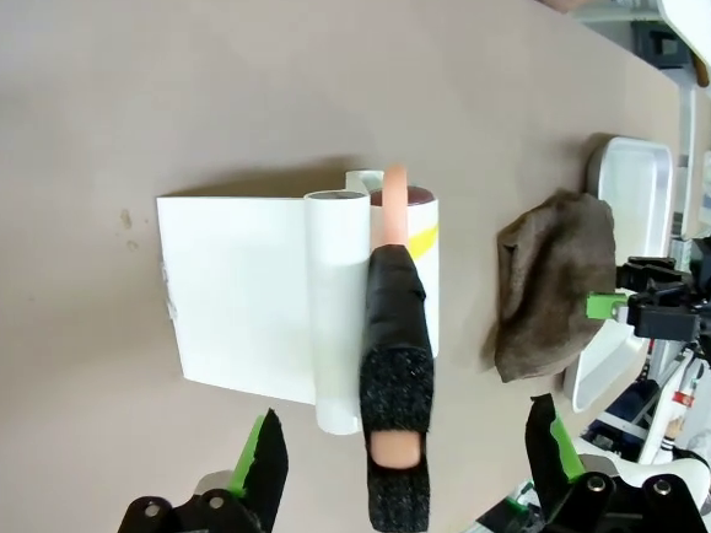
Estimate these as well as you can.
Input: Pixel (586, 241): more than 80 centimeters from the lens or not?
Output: no
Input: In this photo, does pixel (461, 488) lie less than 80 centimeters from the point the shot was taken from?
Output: yes
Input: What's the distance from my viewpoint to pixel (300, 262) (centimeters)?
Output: about 19.2 centimeters
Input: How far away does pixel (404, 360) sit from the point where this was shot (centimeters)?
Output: about 10.4 centimeters
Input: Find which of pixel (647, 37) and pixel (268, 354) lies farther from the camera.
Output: pixel (647, 37)
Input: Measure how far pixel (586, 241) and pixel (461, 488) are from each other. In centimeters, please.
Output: about 29.9 centimeters
